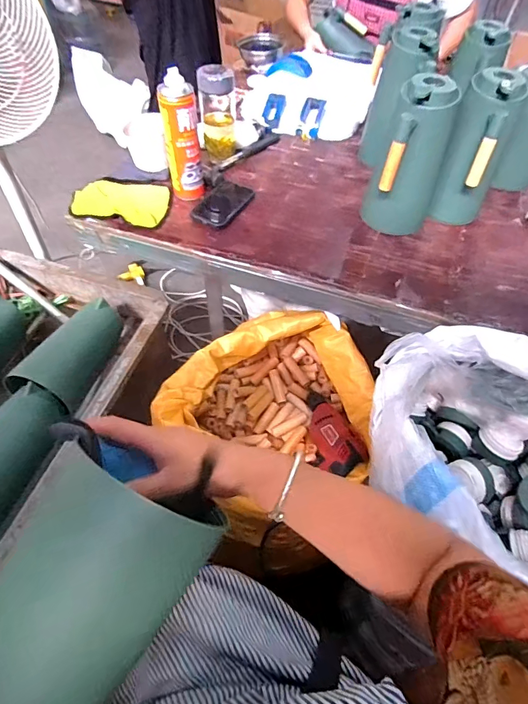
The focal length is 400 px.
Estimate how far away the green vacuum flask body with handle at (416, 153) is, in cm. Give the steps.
Endpoints: (439, 74), (386, 234)
Real size ≈ 30.9 cm
Size in pixels = √((439 − 386)² + (234 − 74)²) = 169 px
Depth = focal length × real size ÷ size in pixels = 400 × 30.9 ÷ 169 = 73.1 cm
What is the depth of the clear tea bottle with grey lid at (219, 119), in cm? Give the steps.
Endpoints: (215, 64), (219, 162)
Real size ≈ 21.6 cm
Size in pixels = √((219 − 215)² + (162 − 64)²) = 98 px
Depth = focal length × real size ÷ size in pixels = 400 × 21.6 ÷ 98 = 88.2 cm
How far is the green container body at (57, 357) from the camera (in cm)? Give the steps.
Endpoints: (10, 392), (108, 303)
Real size ≈ 27.4 cm
Size in pixels = √((108 − 10)² + (392 − 303)²) = 132 px
Depth = focal length × real size ÷ size in pixels = 400 × 27.4 ÷ 132 = 83.0 cm
